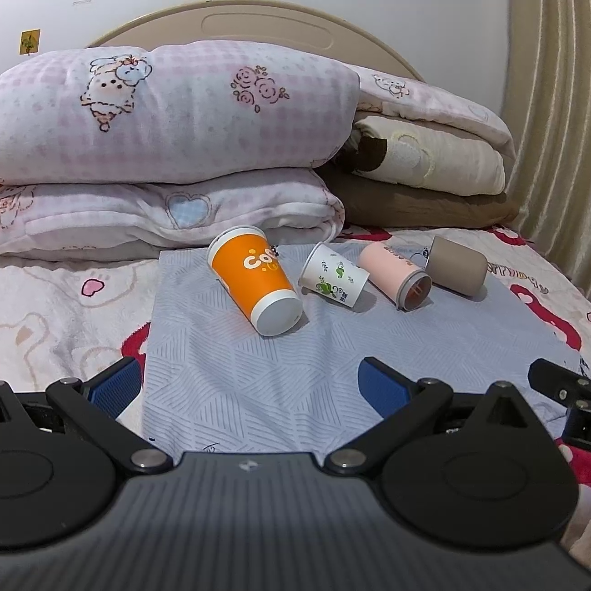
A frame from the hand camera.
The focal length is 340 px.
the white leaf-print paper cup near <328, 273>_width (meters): 0.055
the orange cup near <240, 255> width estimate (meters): 0.068
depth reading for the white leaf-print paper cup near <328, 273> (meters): 0.416
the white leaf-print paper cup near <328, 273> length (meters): 0.079
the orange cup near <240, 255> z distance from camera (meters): 0.405
